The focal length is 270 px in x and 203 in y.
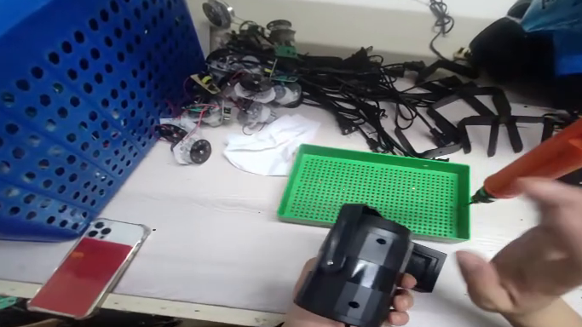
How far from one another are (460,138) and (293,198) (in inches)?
11.65

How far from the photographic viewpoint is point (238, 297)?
0.30 m

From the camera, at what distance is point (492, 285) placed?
5.38 inches

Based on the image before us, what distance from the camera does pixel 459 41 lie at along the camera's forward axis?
0.59 metres

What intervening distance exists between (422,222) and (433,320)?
0.16 metres

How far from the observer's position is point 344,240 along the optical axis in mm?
194

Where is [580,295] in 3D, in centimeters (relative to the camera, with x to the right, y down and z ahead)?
(36.7, 21.5, 26.4)

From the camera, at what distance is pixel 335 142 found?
0.45 metres

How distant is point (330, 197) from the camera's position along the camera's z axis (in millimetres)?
377

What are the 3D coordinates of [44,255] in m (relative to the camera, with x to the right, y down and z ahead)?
(-0.305, 0.154, 0.359)

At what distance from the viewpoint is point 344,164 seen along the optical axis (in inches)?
16.22

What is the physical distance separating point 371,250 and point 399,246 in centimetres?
2.8

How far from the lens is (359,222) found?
0.673 ft

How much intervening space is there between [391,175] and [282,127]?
18.6 centimetres

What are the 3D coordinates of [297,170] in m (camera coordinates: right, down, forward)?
(0.010, 0.015, 0.405)

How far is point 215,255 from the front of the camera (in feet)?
1.14
